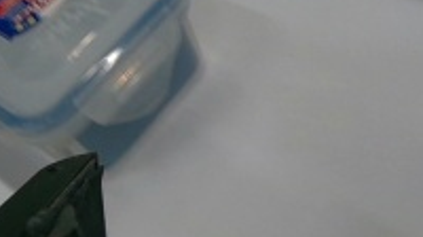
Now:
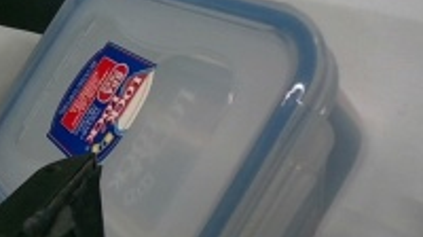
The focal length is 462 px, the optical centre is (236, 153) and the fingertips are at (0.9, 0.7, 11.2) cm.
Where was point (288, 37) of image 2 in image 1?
out of view
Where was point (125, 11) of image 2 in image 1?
out of view
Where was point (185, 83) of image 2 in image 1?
out of view
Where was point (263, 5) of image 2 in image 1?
out of view
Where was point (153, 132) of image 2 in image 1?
[66, 18]
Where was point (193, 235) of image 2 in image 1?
[84, 72]
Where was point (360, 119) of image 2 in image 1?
[199, 47]
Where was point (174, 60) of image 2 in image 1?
out of view
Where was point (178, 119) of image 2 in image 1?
[85, 12]
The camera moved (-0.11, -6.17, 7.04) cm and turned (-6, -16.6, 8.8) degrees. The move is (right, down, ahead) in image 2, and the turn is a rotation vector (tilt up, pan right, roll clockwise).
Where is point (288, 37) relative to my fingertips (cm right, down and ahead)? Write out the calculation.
Match in image 1: out of view, so can't triangulate
Estimated depth ≈ 10.9 cm
Right of the camera = (x - centre x) * depth / focal length = (288 - 236) * 10.9 / 462 = 1.2 cm
Down from the camera = (y - centre y) * depth / focal length = (37 - 153) * 10.9 / 462 = -2.7 cm
From the fingertips = (right, down, depth) - fingertips = (1.2, -2.7, 10.9) - (0.9, 0.7, 11.2) = (0.3, -3.4, -0.3) cm
Between the fingers? no
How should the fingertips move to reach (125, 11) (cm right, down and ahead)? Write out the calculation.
Match in image 1: out of view, so can't triangulate
Estimated depth ≈ 15.1 cm
Right of the camera = (x - centre x) * depth / focal length = (125 - 236) * 15.1 / 462 = -3.6 cm
Down from the camera = (y - centre y) * depth / focal length = (11 - 153) * 15.1 / 462 = -4.6 cm
From the fingertips = (right, down, depth) - fingertips = (-3.6, -4.6, 15.1) - (0.9, 0.7, 11.2) = (-4.5, -5.3, 3.9) cm
Between the fingers? no
